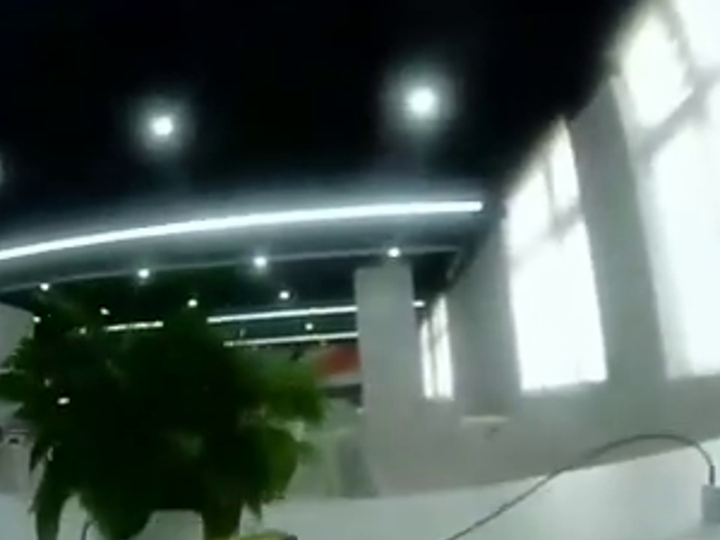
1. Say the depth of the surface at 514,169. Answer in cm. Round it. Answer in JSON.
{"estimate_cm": 403}
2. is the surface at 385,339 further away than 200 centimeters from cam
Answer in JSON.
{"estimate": true}
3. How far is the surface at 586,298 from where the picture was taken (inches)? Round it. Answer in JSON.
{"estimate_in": 115}
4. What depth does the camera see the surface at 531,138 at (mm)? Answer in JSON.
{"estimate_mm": 3655}
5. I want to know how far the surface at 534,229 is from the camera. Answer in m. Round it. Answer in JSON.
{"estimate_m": 3.83}
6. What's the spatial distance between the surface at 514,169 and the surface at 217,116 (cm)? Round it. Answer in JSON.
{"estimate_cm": 239}
